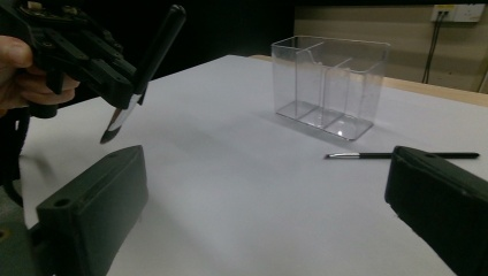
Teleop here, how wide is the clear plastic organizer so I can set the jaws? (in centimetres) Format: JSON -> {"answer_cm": 12.9}
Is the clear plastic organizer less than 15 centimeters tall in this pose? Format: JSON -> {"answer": true}
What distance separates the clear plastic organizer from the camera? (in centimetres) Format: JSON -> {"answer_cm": 27.9}
